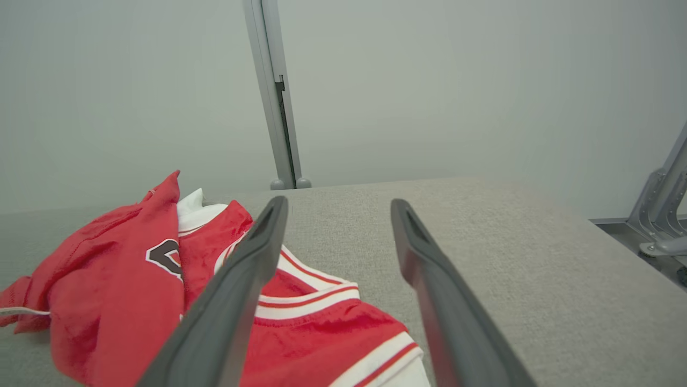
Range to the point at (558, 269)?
23.6 cm, roughly.
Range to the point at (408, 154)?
67.0 cm, roughly.
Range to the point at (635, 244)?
66.7 cm, roughly.
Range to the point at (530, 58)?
55.9 cm, roughly.
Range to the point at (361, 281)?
23.1 cm, roughly.
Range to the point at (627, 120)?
61.8 cm, roughly.
